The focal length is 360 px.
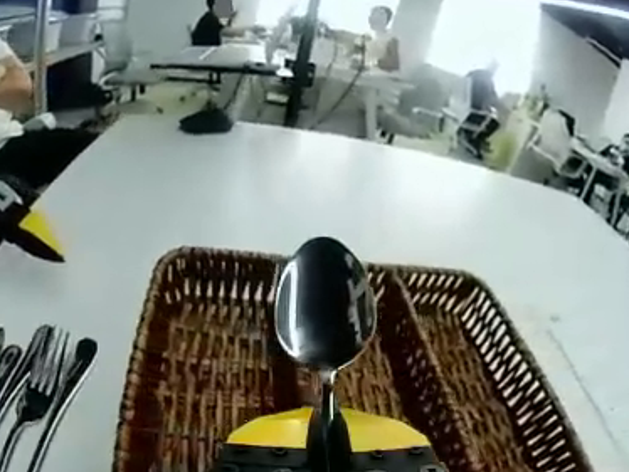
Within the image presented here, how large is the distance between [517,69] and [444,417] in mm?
4529

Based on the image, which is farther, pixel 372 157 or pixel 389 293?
pixel 372 157

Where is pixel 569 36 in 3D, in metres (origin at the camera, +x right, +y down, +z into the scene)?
(3.224, -2.645, 3.151)

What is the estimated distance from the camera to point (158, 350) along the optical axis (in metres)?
0.20

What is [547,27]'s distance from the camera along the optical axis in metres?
3.15

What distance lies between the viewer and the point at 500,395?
0.739 ft

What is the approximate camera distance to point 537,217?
0.60m

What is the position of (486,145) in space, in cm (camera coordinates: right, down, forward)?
(177.2, -96.4, 331.0)

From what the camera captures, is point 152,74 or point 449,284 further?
point 152,74

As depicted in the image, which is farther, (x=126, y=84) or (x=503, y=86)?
(x=503, y=86)

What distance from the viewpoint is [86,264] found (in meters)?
0.26

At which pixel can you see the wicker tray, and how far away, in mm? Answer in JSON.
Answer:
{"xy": [503, 388], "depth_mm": 226}

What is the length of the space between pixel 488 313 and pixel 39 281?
0.37 metres

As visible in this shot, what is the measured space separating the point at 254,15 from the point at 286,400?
3.67 m

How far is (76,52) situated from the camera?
1808 millimetres

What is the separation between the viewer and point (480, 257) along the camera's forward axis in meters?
0.42

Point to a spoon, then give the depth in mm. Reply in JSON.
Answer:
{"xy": [323, 308], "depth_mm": 127}

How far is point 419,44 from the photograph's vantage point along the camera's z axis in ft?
10.84

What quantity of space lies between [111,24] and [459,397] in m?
3.32
